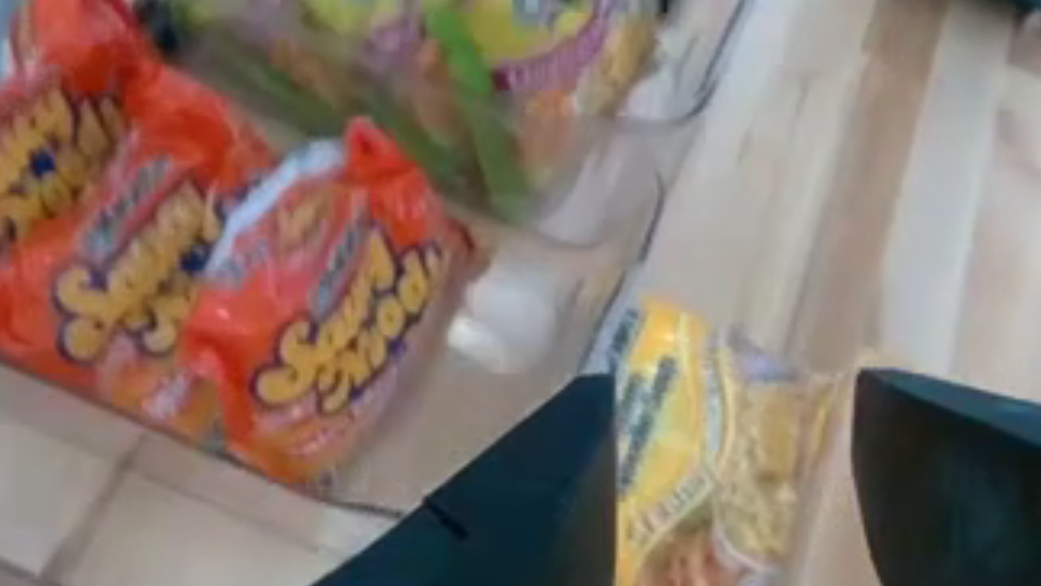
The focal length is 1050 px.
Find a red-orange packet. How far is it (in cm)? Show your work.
Position in the image: (340, 259)
Endpoints: (223, 423), (417, 170)
Size in pixels = √((417 − 223)² + (423 − 170)²) = 319 px
Physical size ≈ 11.0 cm
Distance from the camera = focal length × physical size / size in pixels = 1050 × 11.0 / 319 = 36.2 cm
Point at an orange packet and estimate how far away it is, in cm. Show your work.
Position in the image: (82, 310)
Endpoints: (77, 387), (202, 87)
Size in pixels = √((202 − 77)² + (387 − 87)²) = 325 px
Physical size ≈ 11.9 cm
Distance from the camera = focal length × physical size / size in pixels = 1050 × 11.9 / 325 = 38.4 cm
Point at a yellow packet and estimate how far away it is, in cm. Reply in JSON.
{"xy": [726, 410], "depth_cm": 42.5}
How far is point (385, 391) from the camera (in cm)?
39.0
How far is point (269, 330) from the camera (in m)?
0.33
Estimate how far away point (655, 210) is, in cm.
52.4
